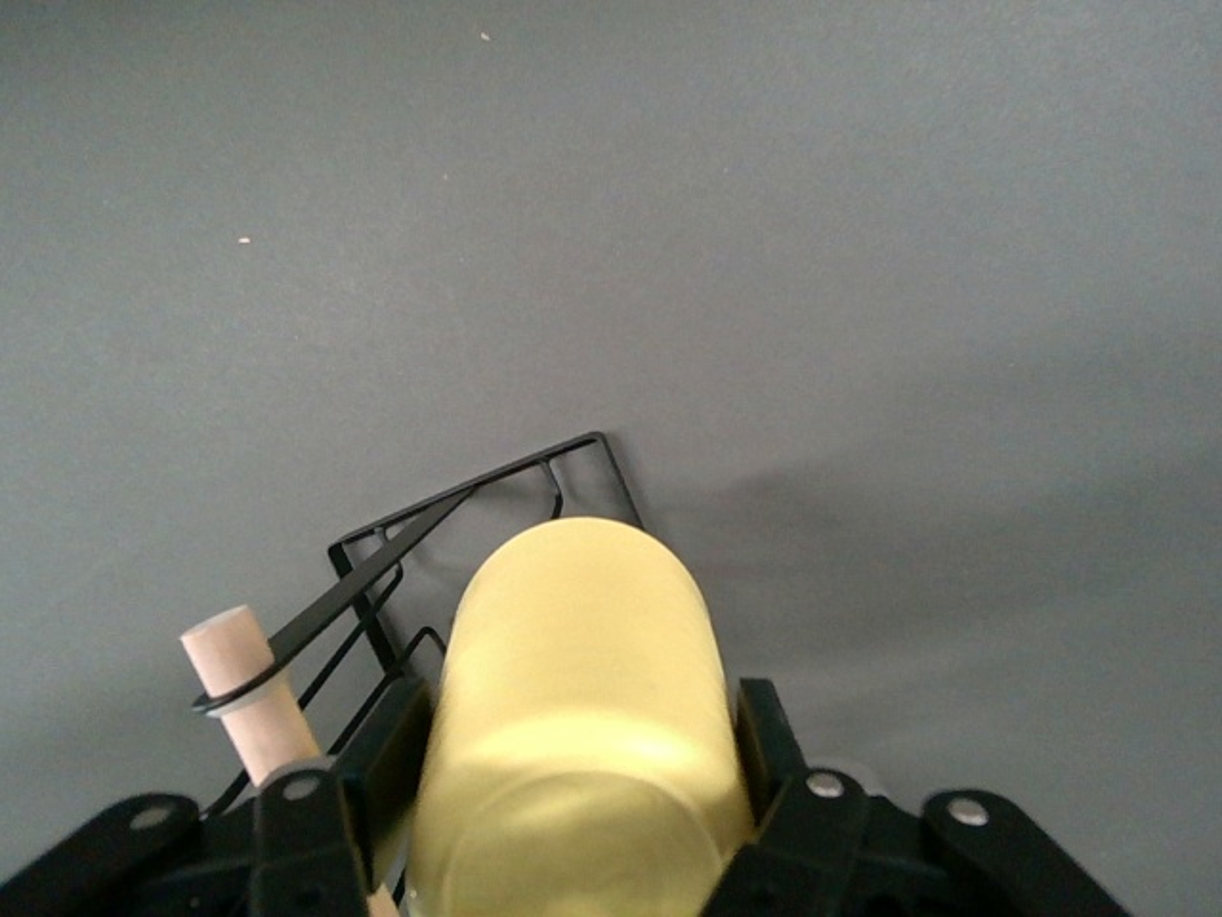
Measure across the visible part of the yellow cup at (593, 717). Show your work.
True size: about 5.4 cm
Edge pixels: (434, 717), (730, 717)
Apparent size = 730 - 434 = 296 px
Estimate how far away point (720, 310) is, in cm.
30.6
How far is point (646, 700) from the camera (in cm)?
12.4
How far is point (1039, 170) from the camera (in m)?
0.287
